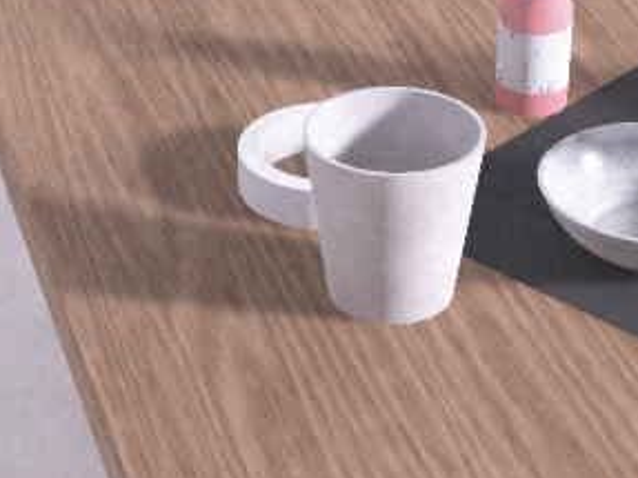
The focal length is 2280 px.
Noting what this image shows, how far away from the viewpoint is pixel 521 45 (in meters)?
1.30

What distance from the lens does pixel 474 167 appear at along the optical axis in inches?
43.44

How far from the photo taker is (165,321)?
44.89 inches

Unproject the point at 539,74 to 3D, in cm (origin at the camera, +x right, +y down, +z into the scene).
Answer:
(12.7, -9.5, 130.8)

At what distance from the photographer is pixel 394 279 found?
1119mm

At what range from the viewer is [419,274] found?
1120mm

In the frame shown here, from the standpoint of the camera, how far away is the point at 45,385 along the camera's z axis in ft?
6.99

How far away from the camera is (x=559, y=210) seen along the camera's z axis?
3.801 ft

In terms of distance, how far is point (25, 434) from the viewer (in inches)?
81.38

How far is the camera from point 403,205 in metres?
1.09
